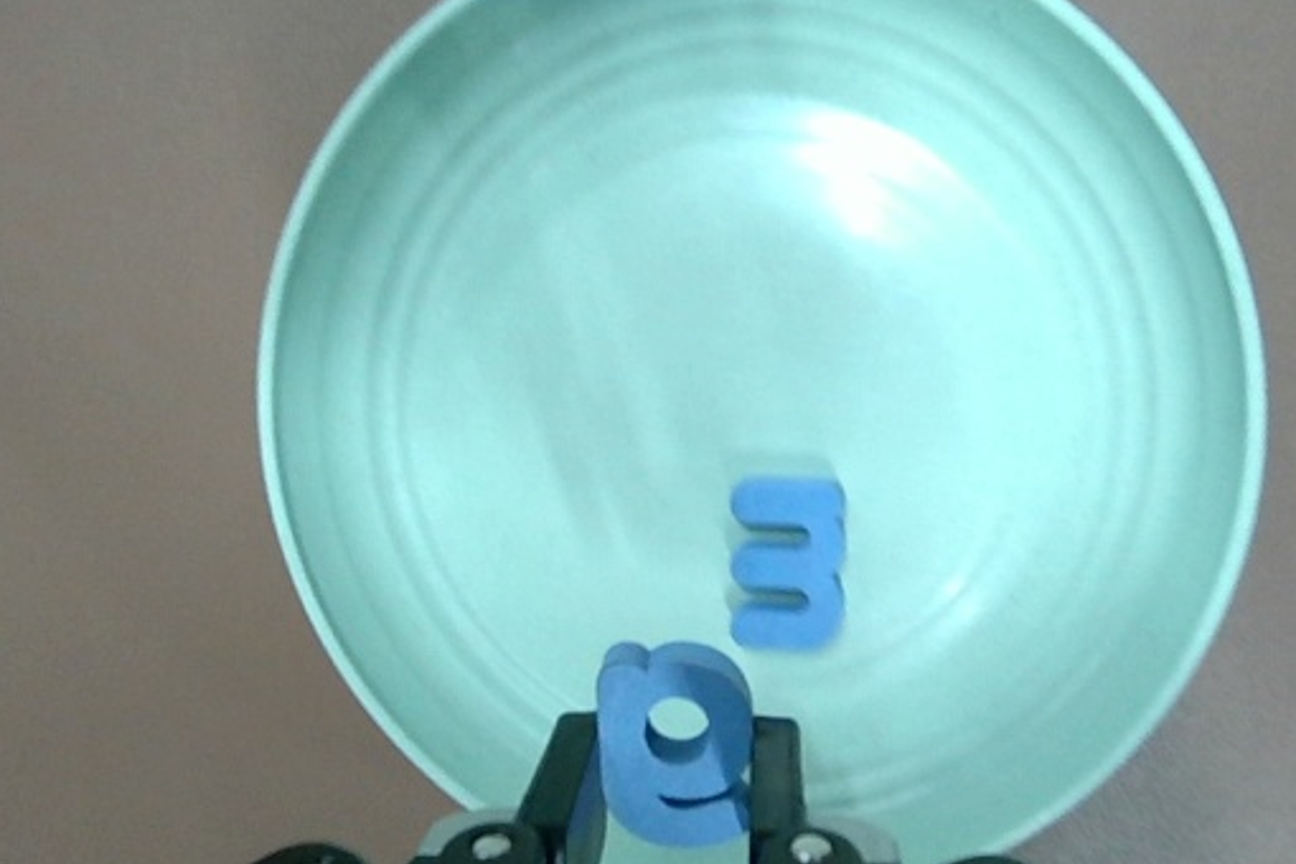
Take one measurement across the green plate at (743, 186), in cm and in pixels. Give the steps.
Actual size ≈ 19.5 cm
Edge pixels: (271, 293), (1260, 446)
Apparent size = √((1260 - 271)² + (446 - 293)²) = 1001 px
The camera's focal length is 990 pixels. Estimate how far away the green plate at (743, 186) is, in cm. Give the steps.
Distance = focal length × actual size / apparent size = 990 × 19.5 / 1001 = 19.3 cm
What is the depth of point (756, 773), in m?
0.142
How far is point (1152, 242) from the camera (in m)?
0.188
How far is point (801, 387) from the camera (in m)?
0.213
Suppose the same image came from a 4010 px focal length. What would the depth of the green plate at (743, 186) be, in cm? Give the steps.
Distance = focal length × actual size / apparent size = 4010 × 19.5 / 1001 = 78.1 cm
